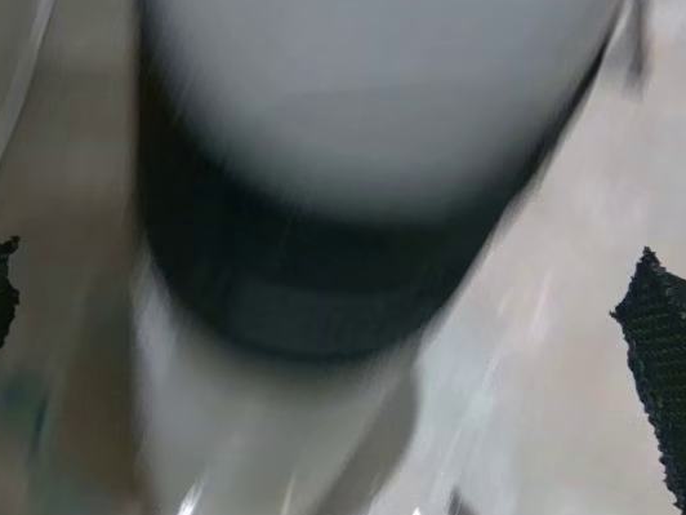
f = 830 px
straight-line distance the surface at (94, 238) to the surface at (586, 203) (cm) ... 16
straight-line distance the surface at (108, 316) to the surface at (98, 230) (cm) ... 3
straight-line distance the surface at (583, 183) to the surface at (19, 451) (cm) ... 20
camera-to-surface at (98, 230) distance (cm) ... 25
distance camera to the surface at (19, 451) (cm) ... 21
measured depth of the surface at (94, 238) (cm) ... 24
